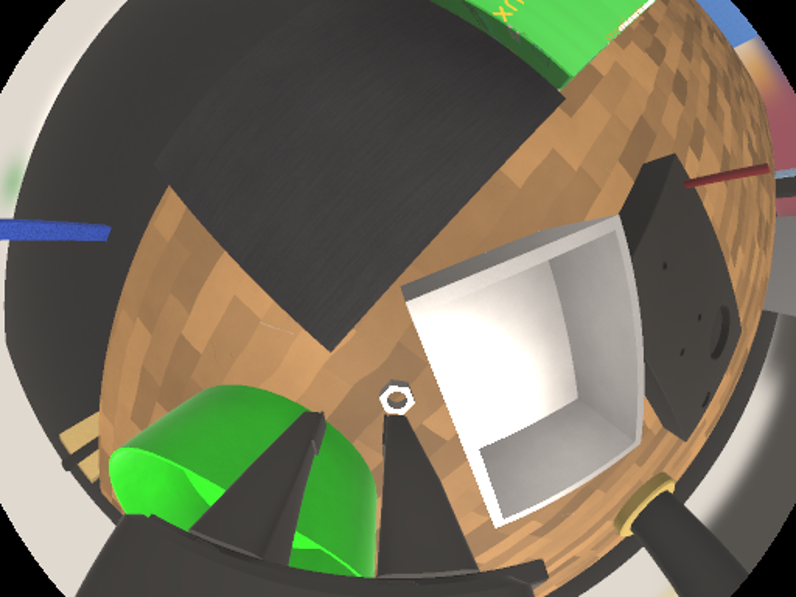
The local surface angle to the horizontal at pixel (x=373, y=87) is 0°.
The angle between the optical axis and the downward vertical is 7°.
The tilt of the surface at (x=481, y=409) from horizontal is 0°.
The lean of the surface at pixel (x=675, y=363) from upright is 89°.
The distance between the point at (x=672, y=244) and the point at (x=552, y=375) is 0.11 meters.
